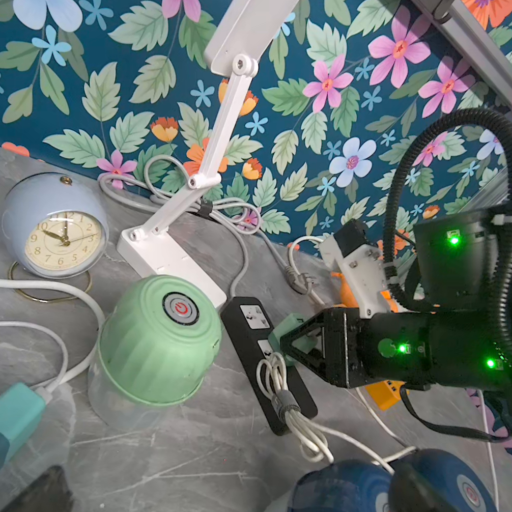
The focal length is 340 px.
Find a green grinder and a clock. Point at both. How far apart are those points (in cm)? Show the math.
Green grinder: at (158, 342), depth ~ 22.9 cm
Clock: at (53, 221), depth ~ 28.8 cm
Offset across the image ~ 13.4 cm
Depth offset = 28.8 - 22.9 = 5.9 cm
Total distance = sqrt(offset across the image**2 + depth offset**2) = sqrt(13.4**2 + 5.9**2) = 14.6 cm
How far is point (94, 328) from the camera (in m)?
0.336
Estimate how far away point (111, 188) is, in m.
0.488
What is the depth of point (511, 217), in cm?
22.6
